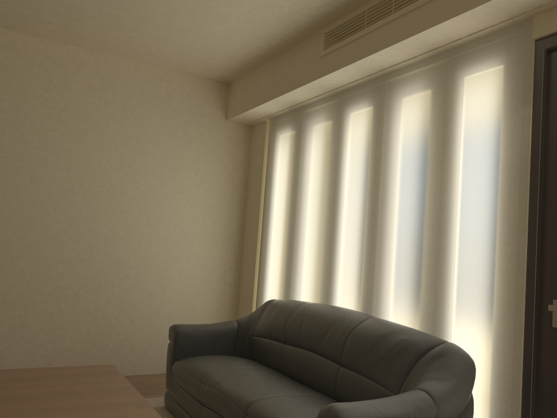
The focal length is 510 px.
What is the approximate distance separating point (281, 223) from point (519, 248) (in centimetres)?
245

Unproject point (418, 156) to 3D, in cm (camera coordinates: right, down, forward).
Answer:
(90, -34, 327)

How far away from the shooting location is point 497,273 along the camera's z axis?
2677 mm

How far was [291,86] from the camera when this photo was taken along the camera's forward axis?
423 centimetres

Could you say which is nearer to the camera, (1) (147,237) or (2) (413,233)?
(2) (413,233)

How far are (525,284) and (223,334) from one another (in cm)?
235

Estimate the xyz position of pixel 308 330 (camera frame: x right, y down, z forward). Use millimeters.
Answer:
(200, 817, 3412)

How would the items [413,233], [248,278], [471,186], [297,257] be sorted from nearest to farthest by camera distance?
[471,186] → [413,233] → [297,257] → [248,278]

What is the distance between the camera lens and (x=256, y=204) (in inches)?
207

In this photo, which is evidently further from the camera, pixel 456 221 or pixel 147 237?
pixel 147 237

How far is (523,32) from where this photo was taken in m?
2.69

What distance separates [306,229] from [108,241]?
1.88m

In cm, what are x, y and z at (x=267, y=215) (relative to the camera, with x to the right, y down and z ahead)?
(-11, 6, 498)

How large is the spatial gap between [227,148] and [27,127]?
1.89 metres

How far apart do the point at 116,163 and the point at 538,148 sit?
3628 millimetres

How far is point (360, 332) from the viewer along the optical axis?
3013 mm

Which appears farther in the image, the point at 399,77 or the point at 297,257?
the point at 297,257

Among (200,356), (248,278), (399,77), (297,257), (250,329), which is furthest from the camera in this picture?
(248,278)

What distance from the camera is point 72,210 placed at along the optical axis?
4.62 m

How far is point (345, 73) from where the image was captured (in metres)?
3.72

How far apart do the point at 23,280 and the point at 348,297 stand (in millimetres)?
2791

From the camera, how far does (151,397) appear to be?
4203 mm

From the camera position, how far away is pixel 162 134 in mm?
5049
